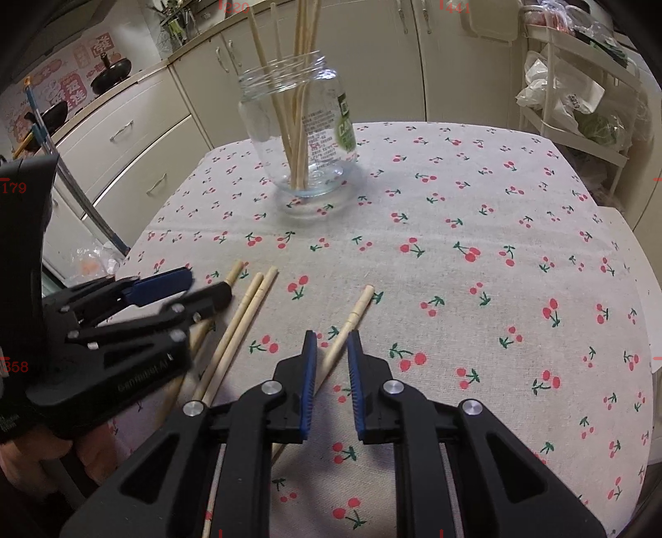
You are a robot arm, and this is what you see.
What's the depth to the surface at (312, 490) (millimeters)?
88
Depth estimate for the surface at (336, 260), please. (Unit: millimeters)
165
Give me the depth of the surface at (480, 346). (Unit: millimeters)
111
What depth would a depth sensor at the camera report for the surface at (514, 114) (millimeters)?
557
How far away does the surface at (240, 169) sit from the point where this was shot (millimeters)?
282
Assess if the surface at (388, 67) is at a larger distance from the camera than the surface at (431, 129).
yes
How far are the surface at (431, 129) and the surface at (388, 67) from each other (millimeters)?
667
